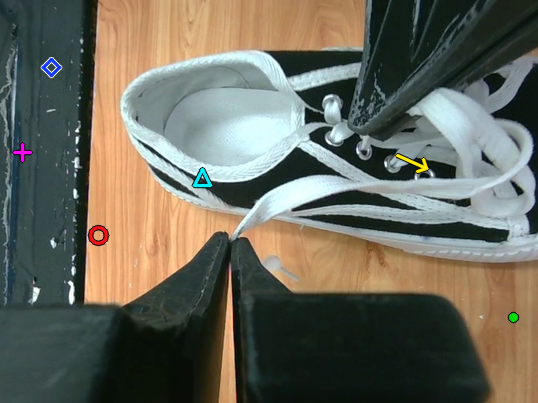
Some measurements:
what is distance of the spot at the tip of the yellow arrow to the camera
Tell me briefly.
Roughly 16.2 cm from the viewpoint.
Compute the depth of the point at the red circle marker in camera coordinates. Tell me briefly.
25.8 cm or so.
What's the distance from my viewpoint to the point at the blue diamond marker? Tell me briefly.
Close to 27.5 cm.
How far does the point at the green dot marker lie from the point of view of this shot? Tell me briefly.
Its depth is about 19.7 cm.
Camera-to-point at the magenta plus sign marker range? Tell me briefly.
About 27.9 cm.
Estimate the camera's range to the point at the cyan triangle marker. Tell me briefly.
Depth: 16.3 cm.
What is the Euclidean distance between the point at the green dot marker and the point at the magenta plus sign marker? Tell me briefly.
About 35.4 cm apart.
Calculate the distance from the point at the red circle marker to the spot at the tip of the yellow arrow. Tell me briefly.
Straight line: 22.1 cm.
